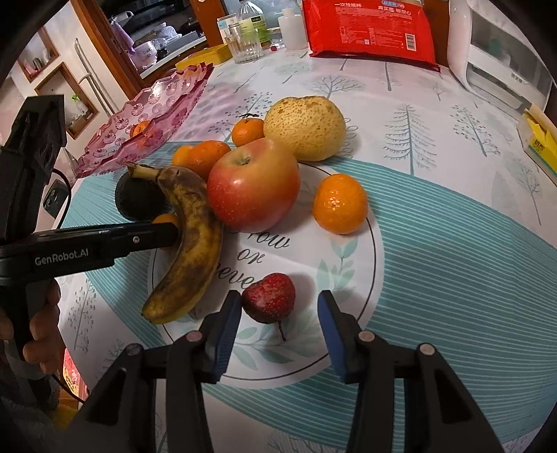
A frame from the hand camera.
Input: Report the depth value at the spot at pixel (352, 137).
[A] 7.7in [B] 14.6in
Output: A
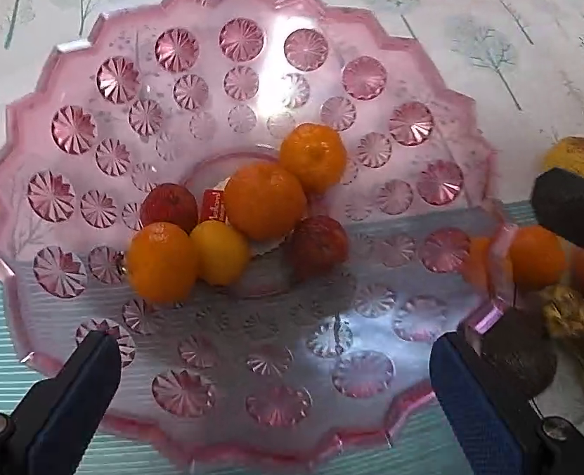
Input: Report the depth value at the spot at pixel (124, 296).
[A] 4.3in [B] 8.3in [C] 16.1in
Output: B
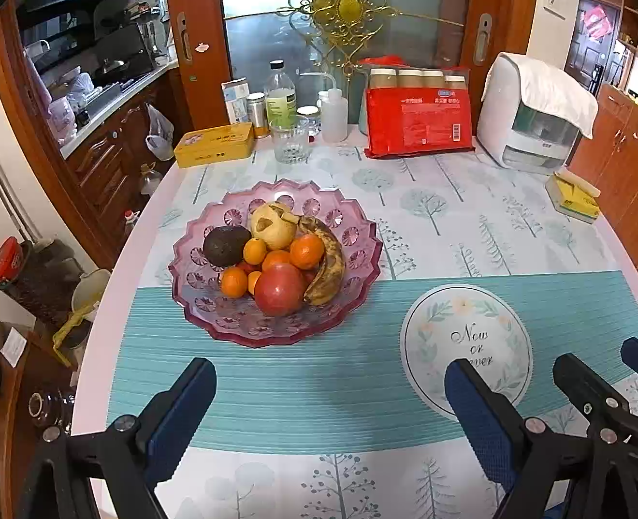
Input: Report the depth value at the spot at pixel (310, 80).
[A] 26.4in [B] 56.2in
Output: A
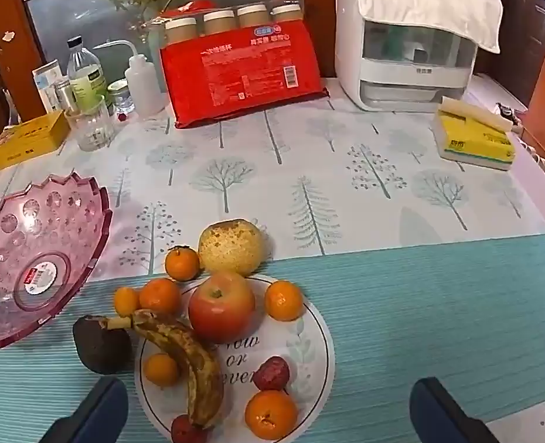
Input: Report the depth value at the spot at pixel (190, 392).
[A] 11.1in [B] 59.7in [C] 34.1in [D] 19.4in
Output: A
